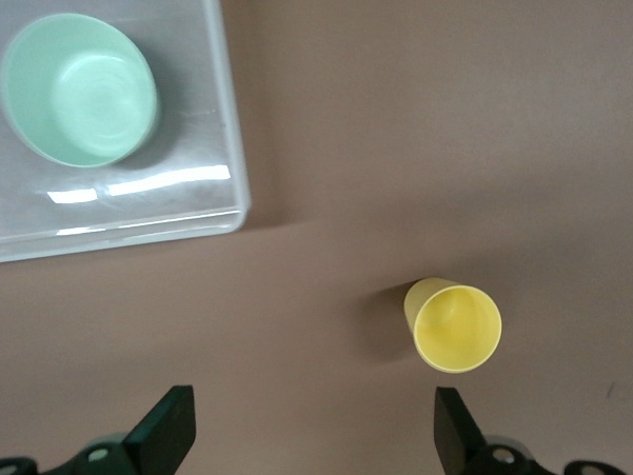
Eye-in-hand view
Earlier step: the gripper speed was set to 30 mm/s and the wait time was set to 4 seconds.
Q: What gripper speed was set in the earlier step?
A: 30 mm/s
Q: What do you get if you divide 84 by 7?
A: 84 divided by 7 is 12.
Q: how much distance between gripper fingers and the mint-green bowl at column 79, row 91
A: 37.8 centimeters
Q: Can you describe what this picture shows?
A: A robot gripper's dark fingers are at the bottom edge of a view of a brownish surface, with a yellow cup on it and a mint-green bowl in a clear plastic tray.
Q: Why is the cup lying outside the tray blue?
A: The cup outside the tray isn't blue; it is yellow.
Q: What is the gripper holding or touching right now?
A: The gripper isn't holding anything; its two dark fingers are open and apart.
